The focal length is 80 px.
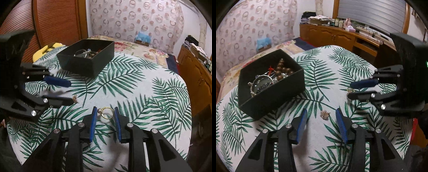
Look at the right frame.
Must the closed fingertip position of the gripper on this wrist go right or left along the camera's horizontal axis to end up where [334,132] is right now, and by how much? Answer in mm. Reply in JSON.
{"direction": "right", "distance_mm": 21}

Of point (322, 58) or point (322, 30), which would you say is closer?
point (322, 58)

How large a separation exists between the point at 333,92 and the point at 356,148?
0.131 m

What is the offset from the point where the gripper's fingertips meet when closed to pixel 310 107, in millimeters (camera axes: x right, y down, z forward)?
(-20, -3, 17)

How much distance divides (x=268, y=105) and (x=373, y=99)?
173 mm

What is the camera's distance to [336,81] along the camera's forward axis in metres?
0.195

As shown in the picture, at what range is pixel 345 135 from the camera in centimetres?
7.1

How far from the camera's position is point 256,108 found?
3.89 inches

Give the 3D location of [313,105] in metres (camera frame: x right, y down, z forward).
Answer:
(-0.015, 0.029, 0.151)

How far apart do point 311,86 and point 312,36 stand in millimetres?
1801

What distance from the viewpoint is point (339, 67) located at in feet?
0.768

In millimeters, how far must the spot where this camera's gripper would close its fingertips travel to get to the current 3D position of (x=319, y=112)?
14

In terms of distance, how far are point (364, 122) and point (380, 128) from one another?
45mm

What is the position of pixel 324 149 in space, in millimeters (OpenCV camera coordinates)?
(4, 92, 103)

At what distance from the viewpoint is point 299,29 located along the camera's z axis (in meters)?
1.642

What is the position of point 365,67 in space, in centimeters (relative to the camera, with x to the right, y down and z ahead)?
(15.4, -8.1, 25.5)

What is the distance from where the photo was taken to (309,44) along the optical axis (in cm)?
100.0

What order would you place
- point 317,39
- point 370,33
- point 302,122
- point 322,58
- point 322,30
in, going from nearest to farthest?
point 302,122
point 322,58
point 370,33
point 322,30
point 317,39

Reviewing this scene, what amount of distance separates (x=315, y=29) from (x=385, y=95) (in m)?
1.781

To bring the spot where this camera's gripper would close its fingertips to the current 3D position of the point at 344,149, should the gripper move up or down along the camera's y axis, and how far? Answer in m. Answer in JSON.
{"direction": "down", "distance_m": 0.061}

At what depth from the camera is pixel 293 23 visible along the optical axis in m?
1.393

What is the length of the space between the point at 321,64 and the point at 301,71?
12.2 centimetres

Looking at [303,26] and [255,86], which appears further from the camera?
[303,26]

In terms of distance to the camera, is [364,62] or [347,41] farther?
[347,41]

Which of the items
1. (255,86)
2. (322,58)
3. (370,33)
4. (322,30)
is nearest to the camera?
(255,86)

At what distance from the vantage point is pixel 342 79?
0.665ft

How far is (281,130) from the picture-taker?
0.066 meters
